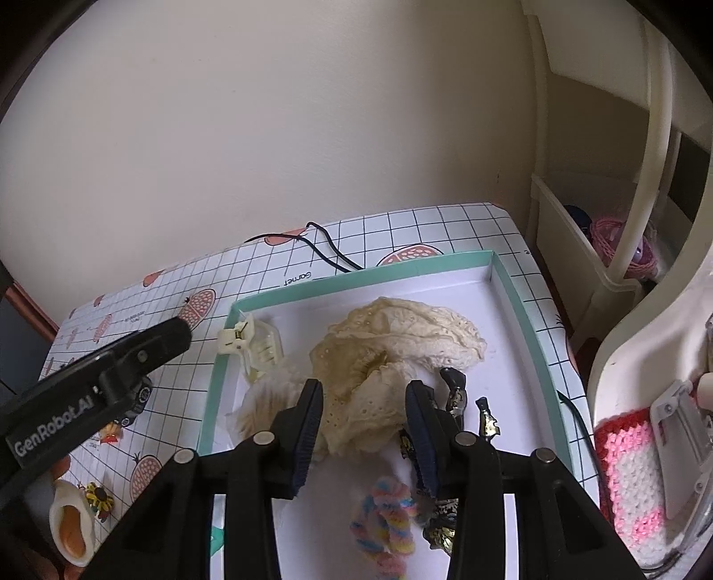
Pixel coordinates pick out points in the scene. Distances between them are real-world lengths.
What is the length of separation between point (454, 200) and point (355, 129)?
0.173 metres

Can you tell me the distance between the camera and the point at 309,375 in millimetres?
175

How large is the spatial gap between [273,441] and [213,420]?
140 millimetres

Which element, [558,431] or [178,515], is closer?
[178,515]

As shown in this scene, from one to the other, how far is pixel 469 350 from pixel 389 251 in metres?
0.156

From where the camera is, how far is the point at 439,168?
12.71 inches

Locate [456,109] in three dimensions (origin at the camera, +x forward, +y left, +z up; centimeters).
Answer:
(25.3, -11.7, 25.1)

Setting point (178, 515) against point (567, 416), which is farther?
point (567, 416)

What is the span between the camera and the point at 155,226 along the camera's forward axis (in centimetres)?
40.1

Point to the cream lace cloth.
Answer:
[401, 339]

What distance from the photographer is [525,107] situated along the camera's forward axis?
22.5 centimetres

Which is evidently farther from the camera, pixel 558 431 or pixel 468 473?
pixel 558 431

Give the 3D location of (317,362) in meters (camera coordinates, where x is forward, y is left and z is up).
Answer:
(0.172, 0.028, -0.030)

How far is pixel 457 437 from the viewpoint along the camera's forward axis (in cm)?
7.4

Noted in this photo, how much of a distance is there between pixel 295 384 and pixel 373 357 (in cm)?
5.1

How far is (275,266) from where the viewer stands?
0.982ft

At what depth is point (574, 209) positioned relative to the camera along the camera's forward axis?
0.284 metres

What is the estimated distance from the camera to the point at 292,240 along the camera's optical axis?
32.2 cm
